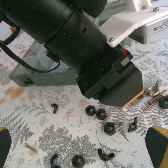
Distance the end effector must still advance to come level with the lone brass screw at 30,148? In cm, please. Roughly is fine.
Approximately 11 cm
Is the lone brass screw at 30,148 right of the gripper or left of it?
Left
